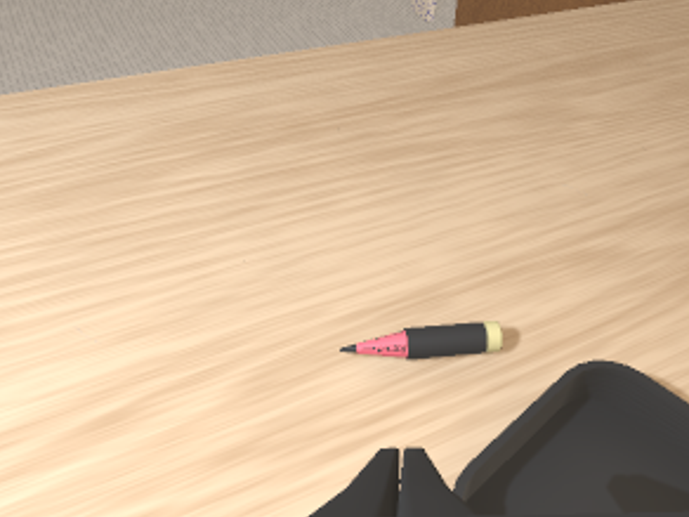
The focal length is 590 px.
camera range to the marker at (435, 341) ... 32.4 cm
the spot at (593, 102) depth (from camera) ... 56.8 cm
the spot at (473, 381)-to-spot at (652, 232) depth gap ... 9.9 cm
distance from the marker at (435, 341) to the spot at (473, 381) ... 3.2 cm
